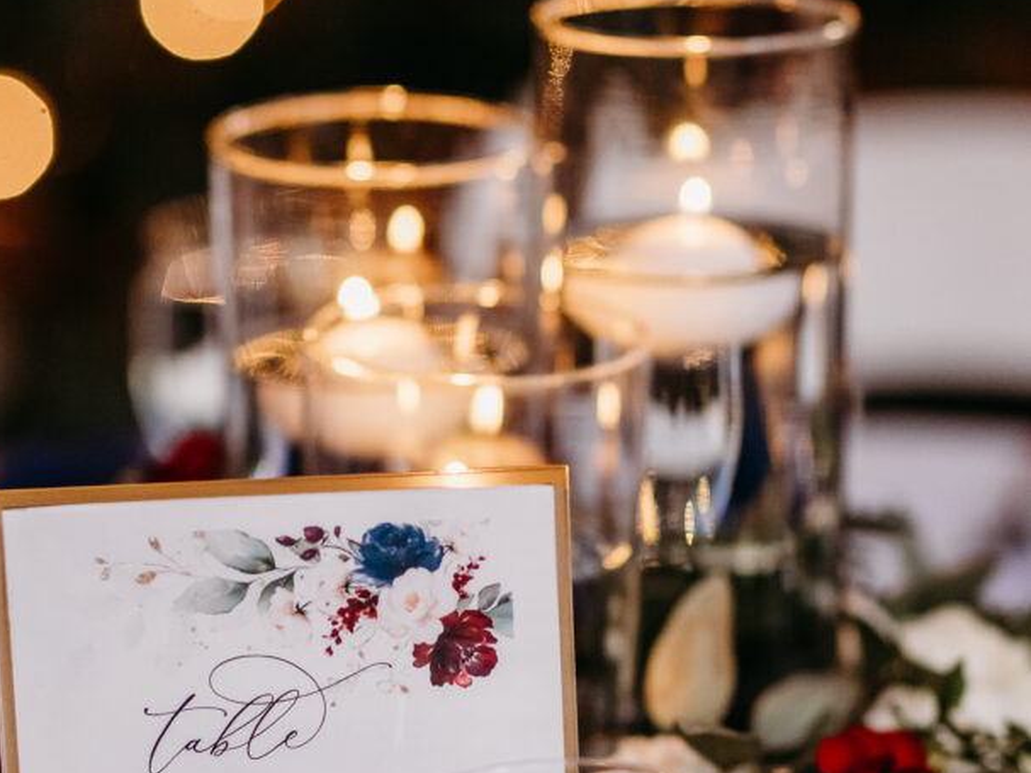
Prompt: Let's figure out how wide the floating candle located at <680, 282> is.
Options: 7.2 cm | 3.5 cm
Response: 7.2 cm

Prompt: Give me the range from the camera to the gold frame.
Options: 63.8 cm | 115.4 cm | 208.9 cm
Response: 63.8 cm

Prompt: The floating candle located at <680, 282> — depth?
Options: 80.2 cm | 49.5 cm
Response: 80.2 cm

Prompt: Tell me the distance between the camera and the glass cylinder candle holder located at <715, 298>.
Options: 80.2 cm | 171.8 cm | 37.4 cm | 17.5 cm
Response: 80.2 cm

